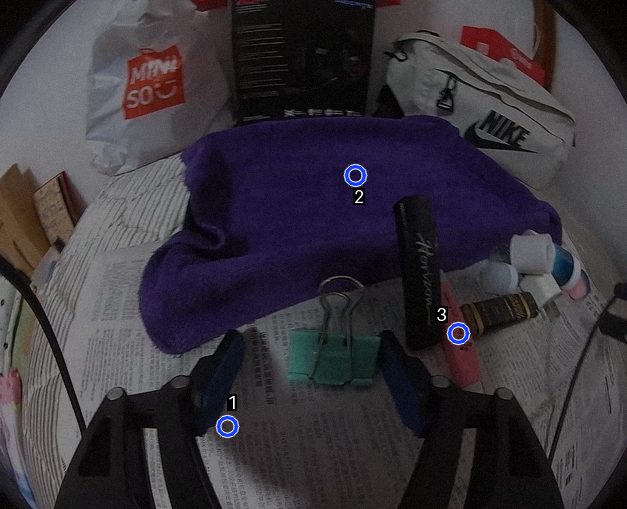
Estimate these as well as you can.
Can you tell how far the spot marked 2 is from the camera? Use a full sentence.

The estimated depth of the spot marked 2 from the camera is 21.2 cm.

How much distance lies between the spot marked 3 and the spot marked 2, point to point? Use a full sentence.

The straight-line distance between the spot marked 3 and the spot marked 2 is 16.6 cm.

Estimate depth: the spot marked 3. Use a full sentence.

The image puts the spot marked 3 at a depth of 11.0 cm.

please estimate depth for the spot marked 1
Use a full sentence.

Along the camera's viewing axis, the spot marked 1 is 9.3 cm out.

